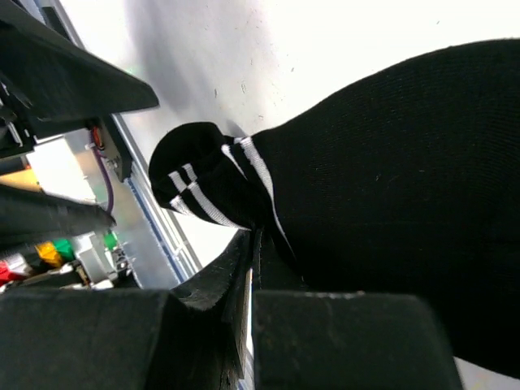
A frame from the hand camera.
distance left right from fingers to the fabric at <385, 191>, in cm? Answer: Approximately 3.8 cm to the right.
